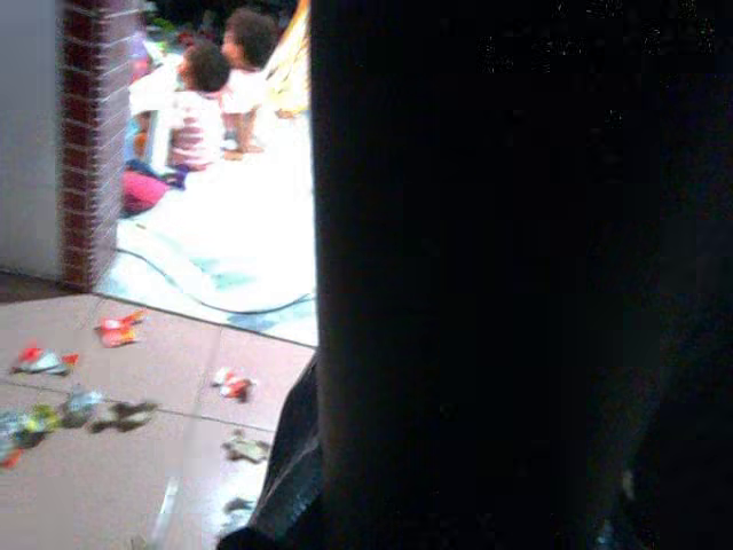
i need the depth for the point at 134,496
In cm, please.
About 76 cm from the camera.
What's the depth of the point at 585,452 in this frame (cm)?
It's about 6 cm away.
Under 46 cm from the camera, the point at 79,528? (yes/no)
No
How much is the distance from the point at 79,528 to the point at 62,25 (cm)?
Estimated: 79 cm.
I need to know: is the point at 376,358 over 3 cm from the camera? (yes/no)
Yes
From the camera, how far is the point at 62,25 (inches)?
About 30 in from the camera.
